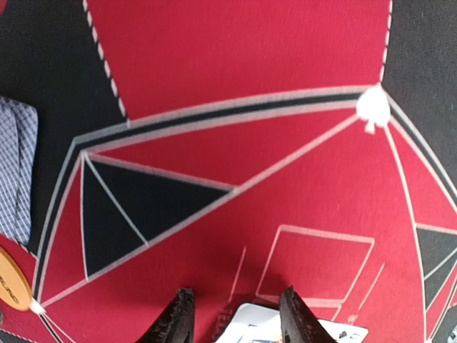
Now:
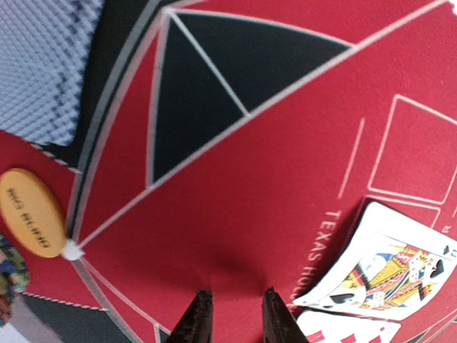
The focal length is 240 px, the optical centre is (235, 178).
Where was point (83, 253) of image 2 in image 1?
[44, 311]
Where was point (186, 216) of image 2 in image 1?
[114, 301]
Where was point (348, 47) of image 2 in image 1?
[229, 191]
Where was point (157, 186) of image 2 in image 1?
[91, 280]
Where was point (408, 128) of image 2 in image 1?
[294, 251]
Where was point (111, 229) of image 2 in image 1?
[63, 299]
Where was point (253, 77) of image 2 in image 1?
[148, 217]
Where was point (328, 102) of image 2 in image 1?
[211, 237]
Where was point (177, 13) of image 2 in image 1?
[89, 159]
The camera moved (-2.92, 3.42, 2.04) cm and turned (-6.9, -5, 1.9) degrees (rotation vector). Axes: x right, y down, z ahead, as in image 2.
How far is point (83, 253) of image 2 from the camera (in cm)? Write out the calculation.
Match in image 1: (44, 311)
Lens distortion: too large to triangulate
Depth ≈ 9.5 cm
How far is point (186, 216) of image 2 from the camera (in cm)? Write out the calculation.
Match in image 1: (114, 301)
Lens distortion: too large to triangulate
Depth ≈ 8.4 cm
